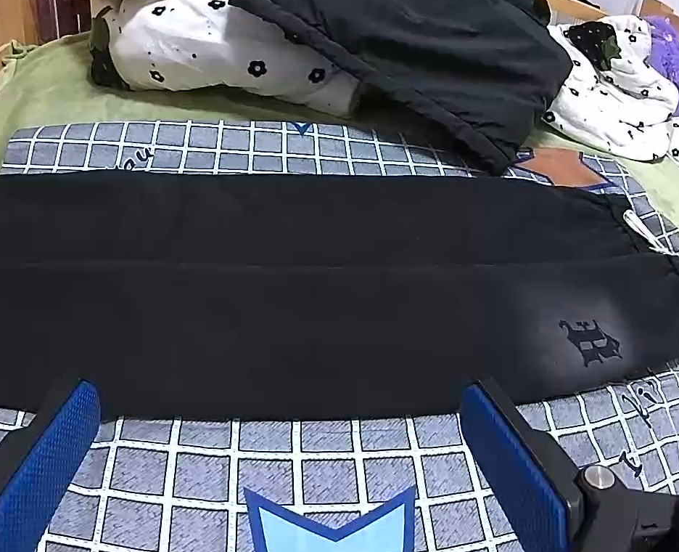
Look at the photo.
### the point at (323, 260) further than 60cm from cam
No.

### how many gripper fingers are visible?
Two

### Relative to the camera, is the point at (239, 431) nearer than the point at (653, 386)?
Yes.

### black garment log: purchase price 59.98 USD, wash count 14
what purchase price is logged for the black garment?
59.98 USD

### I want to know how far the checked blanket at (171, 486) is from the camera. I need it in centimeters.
25

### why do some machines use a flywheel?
It stores rotational energy and smooths out changes in speed.

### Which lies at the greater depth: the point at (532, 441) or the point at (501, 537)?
point at (501, 537)

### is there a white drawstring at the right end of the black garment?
Yes, a white cord is sticking out at the right end.

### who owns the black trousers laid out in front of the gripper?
Can't tell who owns them from the photo.

